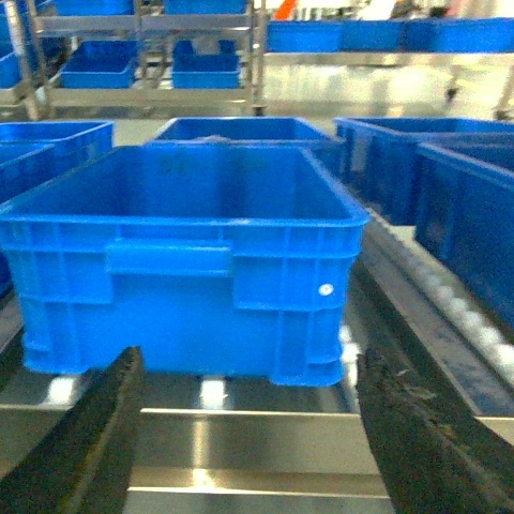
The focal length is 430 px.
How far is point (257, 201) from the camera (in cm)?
75.1
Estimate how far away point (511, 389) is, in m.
0.414
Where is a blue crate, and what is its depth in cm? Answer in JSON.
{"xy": [202, 254], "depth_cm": 33.4}
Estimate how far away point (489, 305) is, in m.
0.548
